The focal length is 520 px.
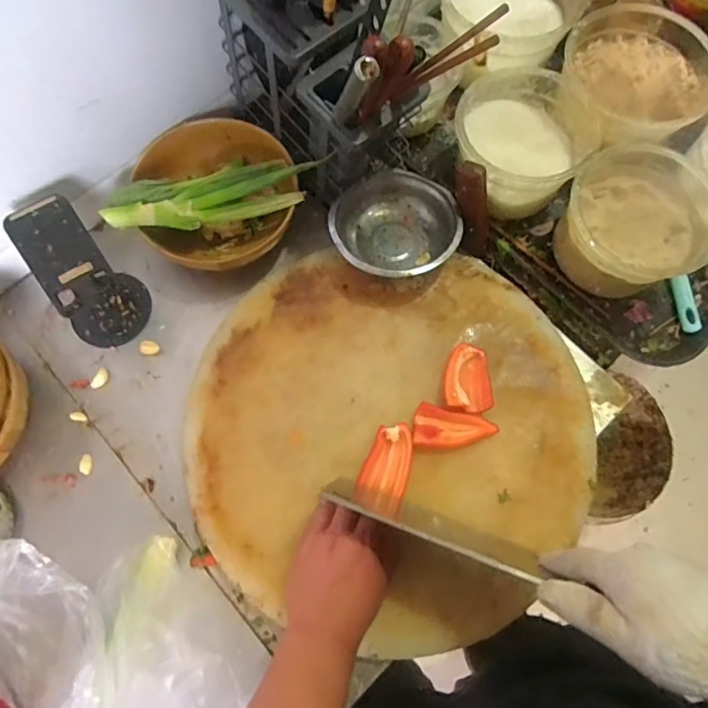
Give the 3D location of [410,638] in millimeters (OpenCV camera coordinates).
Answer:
(53, 267, 499)

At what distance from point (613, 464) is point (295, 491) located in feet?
3.007

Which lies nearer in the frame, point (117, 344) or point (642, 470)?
point (117, 344)

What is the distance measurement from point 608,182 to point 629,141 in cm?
4.6

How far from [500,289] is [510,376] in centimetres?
10.0

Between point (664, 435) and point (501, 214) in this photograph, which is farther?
point (664, 435)

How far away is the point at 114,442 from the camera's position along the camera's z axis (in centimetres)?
56.6

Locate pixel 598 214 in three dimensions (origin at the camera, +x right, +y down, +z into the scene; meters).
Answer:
(0.278, -0.160, 0.587)

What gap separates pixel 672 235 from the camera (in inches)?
22.45

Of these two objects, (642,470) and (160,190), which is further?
(642,470)

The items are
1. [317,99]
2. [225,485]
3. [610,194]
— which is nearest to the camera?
[317,99]

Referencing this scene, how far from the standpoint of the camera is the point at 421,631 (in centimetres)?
49.8

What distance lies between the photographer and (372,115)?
48.1 centimetres

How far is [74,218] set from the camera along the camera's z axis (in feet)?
1.707

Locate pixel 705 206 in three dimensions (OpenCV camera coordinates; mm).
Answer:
(373, -156, 548)

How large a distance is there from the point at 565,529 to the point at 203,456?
371 mm

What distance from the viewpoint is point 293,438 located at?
0.547 metres

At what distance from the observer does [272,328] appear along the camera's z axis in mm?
578

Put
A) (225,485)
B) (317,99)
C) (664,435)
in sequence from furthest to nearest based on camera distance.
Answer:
(664,435)
(225,485)
(317,99)

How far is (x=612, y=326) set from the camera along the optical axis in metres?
0.596

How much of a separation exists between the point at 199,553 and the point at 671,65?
0.757 meters

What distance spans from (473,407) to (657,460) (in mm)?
718

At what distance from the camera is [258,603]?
506mm
